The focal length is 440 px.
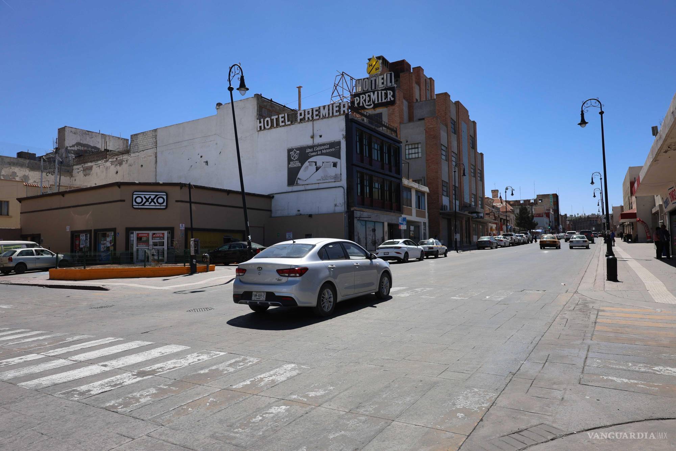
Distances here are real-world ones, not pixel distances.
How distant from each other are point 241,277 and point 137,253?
15562mm

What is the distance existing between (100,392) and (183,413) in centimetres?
128

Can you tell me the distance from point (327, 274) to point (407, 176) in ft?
168

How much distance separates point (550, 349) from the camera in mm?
6199

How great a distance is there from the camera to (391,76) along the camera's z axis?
4266cm

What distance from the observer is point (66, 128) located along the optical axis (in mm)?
55250

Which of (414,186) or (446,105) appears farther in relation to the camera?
(446,105)

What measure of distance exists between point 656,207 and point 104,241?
48578mm

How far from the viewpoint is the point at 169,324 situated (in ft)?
28.5

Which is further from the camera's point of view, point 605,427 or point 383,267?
point 383,267

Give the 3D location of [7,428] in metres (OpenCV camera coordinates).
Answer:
(-2.84, 1.75, 3.80)

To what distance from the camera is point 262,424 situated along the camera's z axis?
149 inches

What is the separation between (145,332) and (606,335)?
781 centimetres

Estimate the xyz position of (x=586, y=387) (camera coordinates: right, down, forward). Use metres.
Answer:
(2.58, 1.68, 4.59)

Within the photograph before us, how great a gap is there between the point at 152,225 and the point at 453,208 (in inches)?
1691

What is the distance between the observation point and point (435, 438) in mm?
3512

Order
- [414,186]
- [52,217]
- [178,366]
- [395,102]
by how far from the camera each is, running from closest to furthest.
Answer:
[178,366], [52,217], [395,102], [414,186]

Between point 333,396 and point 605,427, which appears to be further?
point 333,396

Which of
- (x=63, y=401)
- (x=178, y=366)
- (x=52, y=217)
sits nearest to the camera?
(x=63, y=401)

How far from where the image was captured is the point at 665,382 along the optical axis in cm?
468

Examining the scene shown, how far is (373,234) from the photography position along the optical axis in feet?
134

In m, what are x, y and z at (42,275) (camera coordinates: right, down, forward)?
(-15.93, 2.68, 23.81)

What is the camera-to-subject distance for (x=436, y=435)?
11.7 ft
